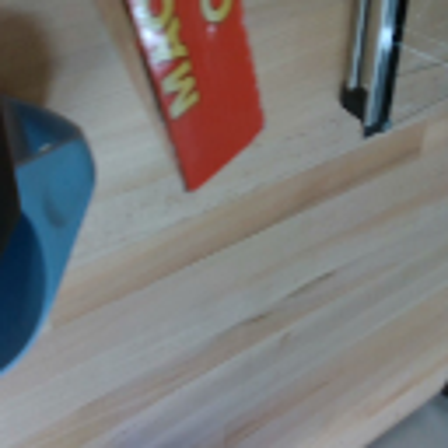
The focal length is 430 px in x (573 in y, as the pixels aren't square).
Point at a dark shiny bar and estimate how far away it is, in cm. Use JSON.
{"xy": [376, 61], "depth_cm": 34.8}
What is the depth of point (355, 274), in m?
0.508
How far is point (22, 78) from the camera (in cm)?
27.3
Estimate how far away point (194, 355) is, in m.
0.432
